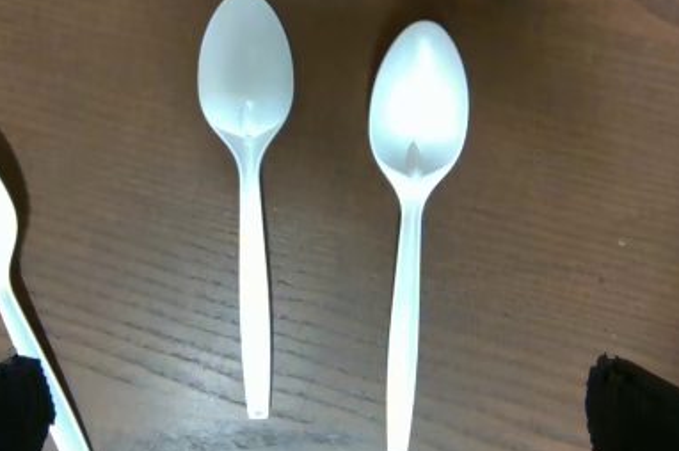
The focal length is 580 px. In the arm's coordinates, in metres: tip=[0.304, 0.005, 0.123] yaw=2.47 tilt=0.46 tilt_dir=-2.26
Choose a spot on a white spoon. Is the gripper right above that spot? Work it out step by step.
White spoon: pixel (244, 52)
Spot straight below the gripper: (303, 270)
Gap right in the image ≈ -0.024 m
Gap up in the image ≈ 0.085 m
Image right, in the arm's axes = (cos(yaw), sin(yaw)) = (cos(2.47), sin(2.47)) = (-0.783, 0.622)
Image up, in the arm's axes = (-sin(yaw), cos(yaw)) = (-0.622, -0.783)
Move = gap right * image right + gap up * image up = -0.024 * (-0.783, 0.622) + 0.085 * (-0.622, -0.783) = (-0.034, -0.081) m
Goal = tip + move = (0.304, 0.005) + (-0.034, -0.081) = (0.270, -0.076) m
Length of the move = sqrt((-0.034)^2 + (-0.081)^2) = 0.088 m
Lined up (within 0.02 m)? 0.088 >= 0.02, so no
